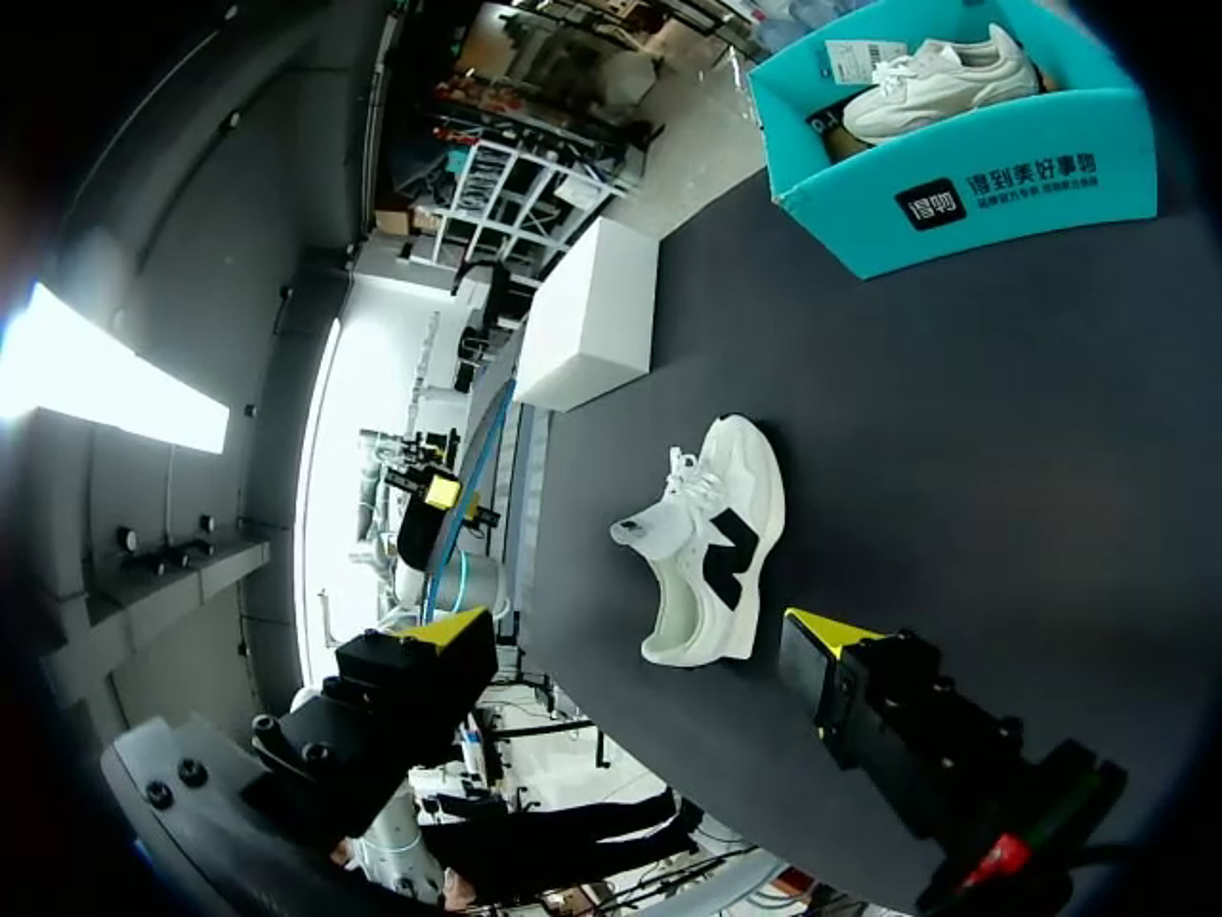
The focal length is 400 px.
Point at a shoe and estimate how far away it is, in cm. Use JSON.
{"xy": [711, 545], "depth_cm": 39.9}
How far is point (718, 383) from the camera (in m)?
0.544
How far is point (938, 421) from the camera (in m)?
0.284
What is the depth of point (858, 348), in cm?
36.2
